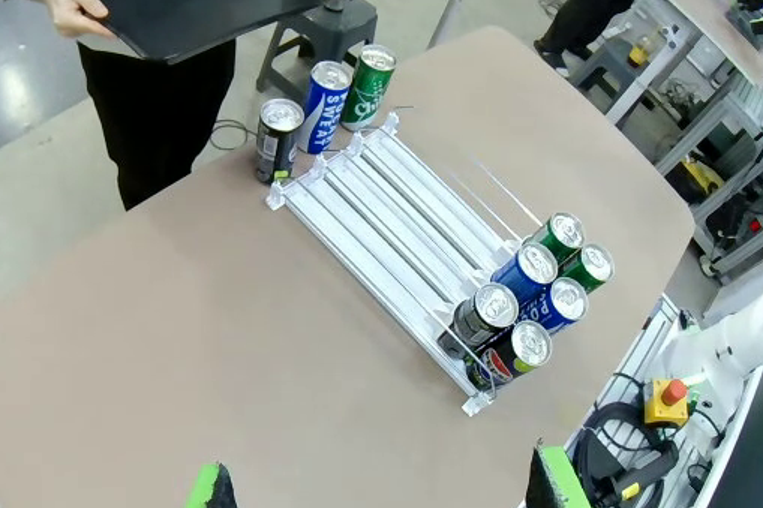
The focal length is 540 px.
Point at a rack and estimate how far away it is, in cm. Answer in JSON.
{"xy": [382, 212], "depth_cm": 72.5}
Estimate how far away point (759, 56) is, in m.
1.670
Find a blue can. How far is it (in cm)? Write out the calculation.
Pixel: (529, 270)
Edges: (513, 258), (544, 289)
Span in pixels = √((544 − 513)² + (289 − 258)²) = 44 px
True span ≈ 4.9 cm
Distance = focal length × true span ÷ span in pixels = 540 × 4.9 ÷ 44 = 60.1 cm
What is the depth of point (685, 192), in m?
2.165
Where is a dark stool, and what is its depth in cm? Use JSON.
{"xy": [330, 30], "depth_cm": 155.5}
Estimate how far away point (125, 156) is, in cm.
107.3
